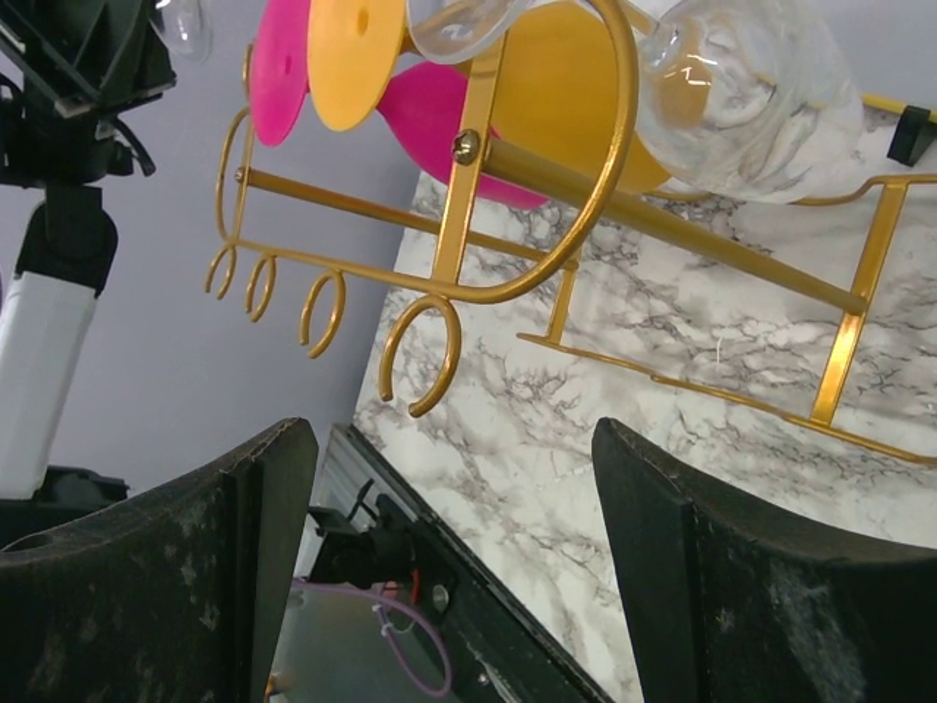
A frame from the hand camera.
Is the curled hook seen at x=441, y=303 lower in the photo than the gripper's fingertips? No
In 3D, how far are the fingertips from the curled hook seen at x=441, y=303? About 1.3 in
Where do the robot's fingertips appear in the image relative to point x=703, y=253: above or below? Below
